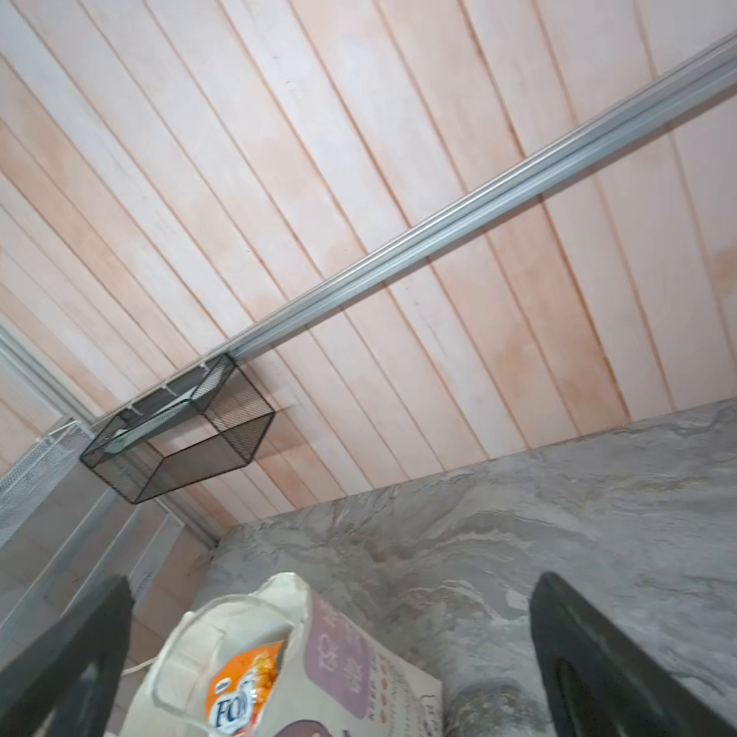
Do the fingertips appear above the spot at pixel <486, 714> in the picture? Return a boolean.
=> True
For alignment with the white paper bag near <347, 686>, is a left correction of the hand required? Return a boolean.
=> False
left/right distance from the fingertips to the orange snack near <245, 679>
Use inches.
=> Left: 3.2 in
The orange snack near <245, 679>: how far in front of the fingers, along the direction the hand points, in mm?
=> Approximately 150 mm
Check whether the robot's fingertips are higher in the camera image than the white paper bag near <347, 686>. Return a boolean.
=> True
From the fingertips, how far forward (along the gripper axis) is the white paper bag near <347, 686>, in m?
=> Approximately 0.132 m
